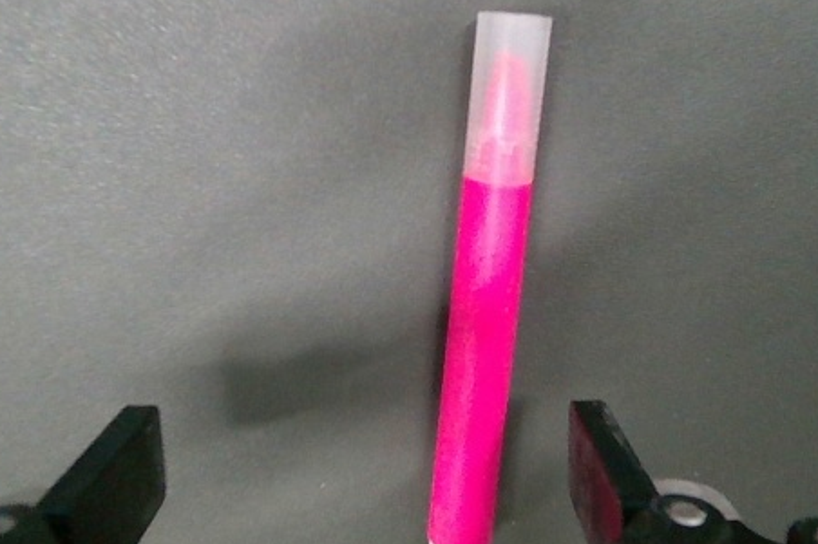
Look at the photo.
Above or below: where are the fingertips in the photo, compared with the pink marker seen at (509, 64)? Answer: In the photo, the fingertips are below the pink marker seen at (509, 64).
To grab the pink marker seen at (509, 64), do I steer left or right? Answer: Confirmed: right.
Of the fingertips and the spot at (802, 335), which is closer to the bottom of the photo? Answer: The fingertips are closer to the bottom edge than the spot at (802, 335).
